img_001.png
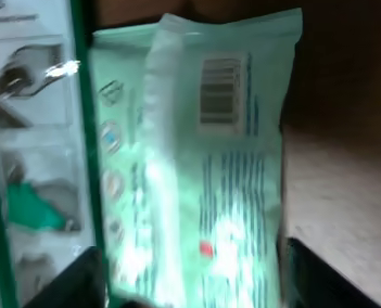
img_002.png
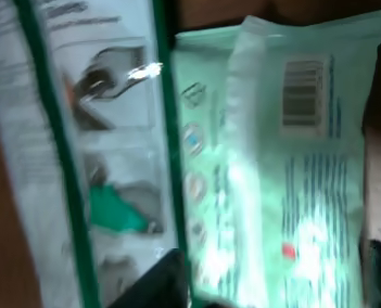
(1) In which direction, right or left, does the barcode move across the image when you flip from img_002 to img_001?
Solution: Left.
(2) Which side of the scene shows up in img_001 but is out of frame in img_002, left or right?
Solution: Right.
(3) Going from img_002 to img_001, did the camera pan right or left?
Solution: Right.
